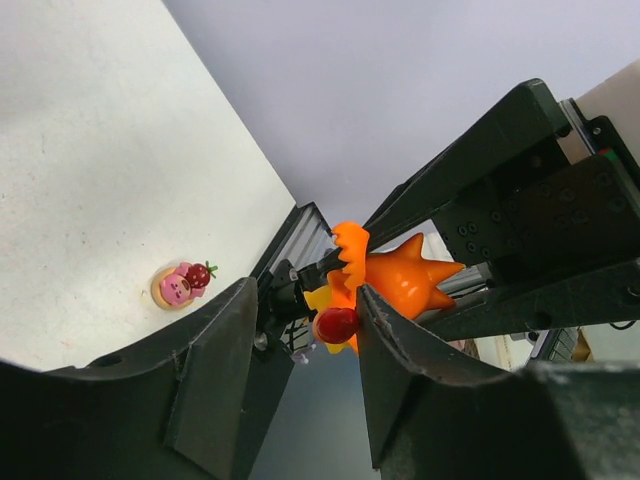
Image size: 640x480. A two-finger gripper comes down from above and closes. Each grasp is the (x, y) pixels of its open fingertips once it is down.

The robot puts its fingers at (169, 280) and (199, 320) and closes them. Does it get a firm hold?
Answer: No

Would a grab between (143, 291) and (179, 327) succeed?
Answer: No

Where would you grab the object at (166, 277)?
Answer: [[171, 253], [210, 307]]

